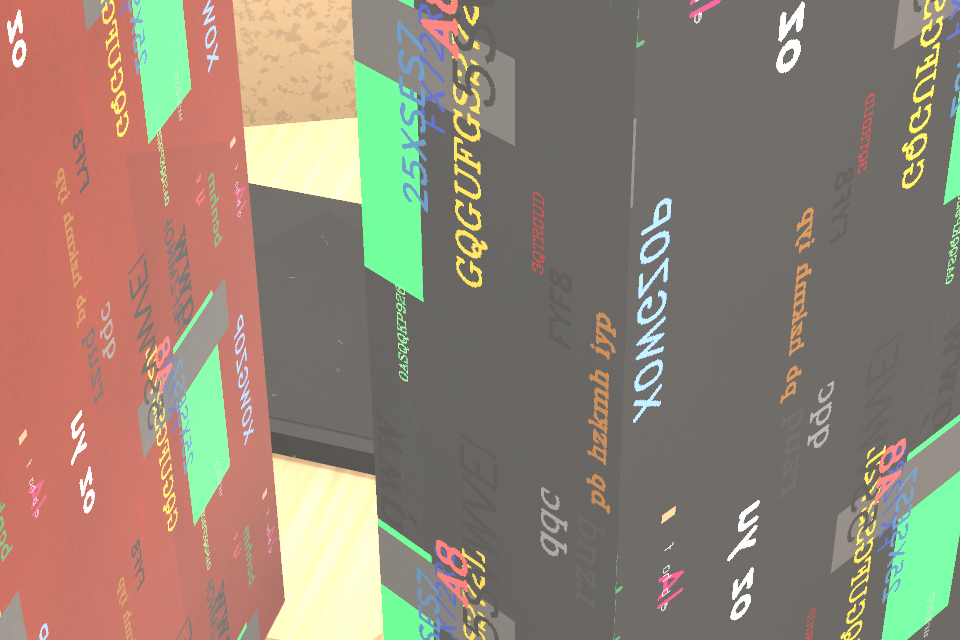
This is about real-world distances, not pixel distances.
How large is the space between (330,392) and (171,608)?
0.090m

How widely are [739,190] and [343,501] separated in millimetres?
191

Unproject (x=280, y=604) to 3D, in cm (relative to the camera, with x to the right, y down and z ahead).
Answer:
(-3.3, 4.7, 37.0)

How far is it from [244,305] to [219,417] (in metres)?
0.017

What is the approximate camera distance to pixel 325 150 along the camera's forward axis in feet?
1.584

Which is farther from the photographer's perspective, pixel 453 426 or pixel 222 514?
pixel 222 514

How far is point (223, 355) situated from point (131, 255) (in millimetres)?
42

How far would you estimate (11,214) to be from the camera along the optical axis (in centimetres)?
24.9

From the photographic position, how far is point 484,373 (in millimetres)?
231

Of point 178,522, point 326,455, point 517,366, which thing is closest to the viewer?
point 517,366

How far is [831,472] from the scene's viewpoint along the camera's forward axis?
256mm

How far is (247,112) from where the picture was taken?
0.488 meters

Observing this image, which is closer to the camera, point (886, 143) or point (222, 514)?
point (886, 143)

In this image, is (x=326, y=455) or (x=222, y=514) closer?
(x=222, y=514)

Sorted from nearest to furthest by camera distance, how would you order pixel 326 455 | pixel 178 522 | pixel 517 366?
1. pixel 517 366
2. pixel 178 522
3. pixel 326 455

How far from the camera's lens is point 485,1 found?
204 millimetres

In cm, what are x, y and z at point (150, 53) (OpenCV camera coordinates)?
(-4.1, -3.3, 27.9)

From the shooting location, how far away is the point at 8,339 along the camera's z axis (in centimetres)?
25.4

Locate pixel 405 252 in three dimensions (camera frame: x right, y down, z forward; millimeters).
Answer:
(-8, -7, 232)

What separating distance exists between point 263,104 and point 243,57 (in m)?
0.013

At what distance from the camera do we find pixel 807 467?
9.87 inches

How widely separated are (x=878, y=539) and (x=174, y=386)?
3.87 inches

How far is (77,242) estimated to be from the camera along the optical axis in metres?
0.268
